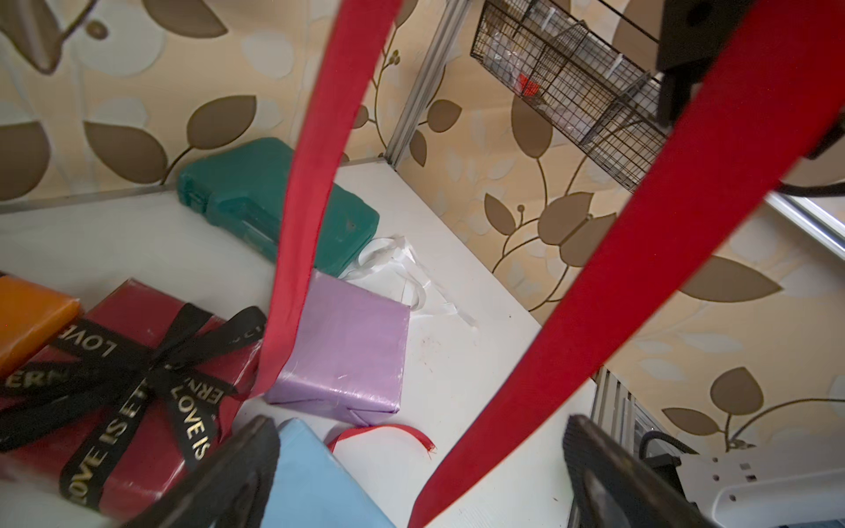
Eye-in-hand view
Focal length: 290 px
gripper tip distance to the black ribbon at (137,388):
247 mm
claw tip to the dark red box at (137,316) distance:
292 mm
